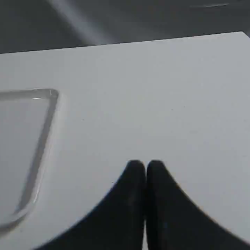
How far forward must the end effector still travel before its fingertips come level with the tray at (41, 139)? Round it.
About 0.26 meters

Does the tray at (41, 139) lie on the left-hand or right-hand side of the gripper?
Left

